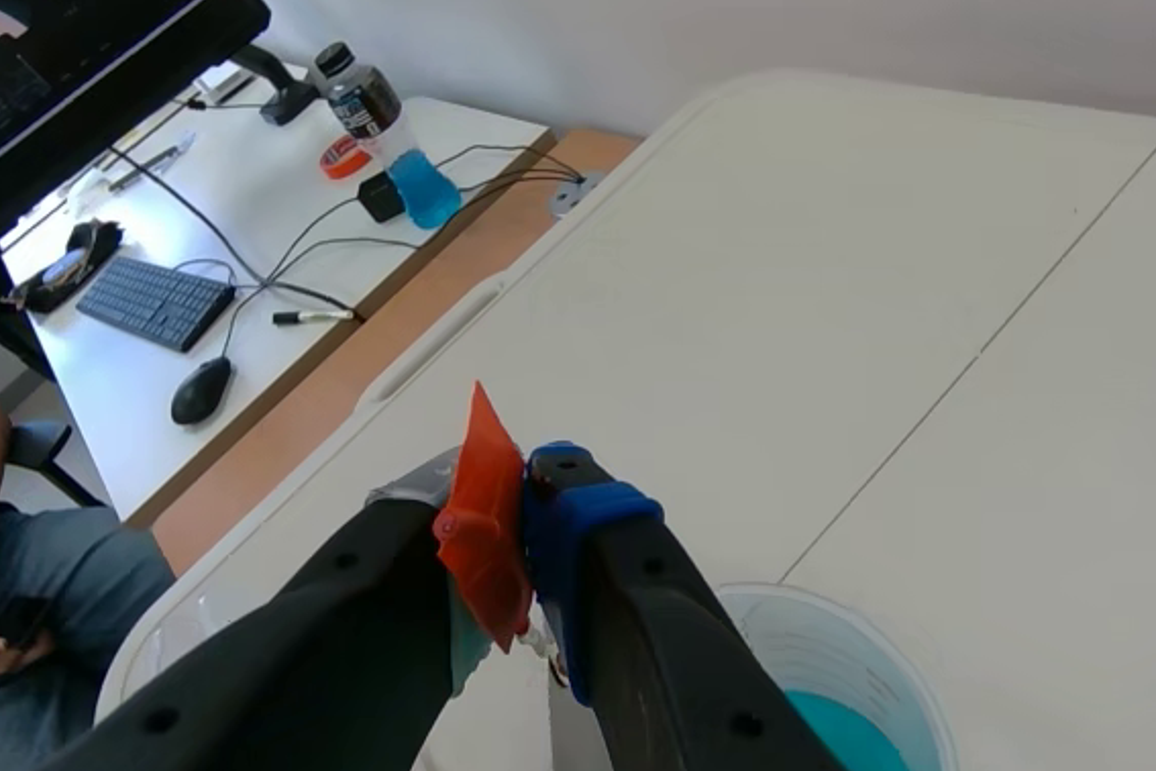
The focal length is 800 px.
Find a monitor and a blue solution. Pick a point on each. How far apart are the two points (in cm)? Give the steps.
Monitor: pixel (56, 60), depth ~ 107.4 cm
Blue solution: pixel (429, 192), depth ~ 95.8 cm
Gap across the image ~ 58.2 cm
Depth gap = 107.4 - 95.8 = 11.6 cm
Total distance = sqrt(gap across the image**2 + depth gap**2) = sqrt(58.2**2 + 11.6**2) = 59.3 cm
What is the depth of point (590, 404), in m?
0.402
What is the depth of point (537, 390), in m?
0.421
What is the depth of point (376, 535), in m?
0.097
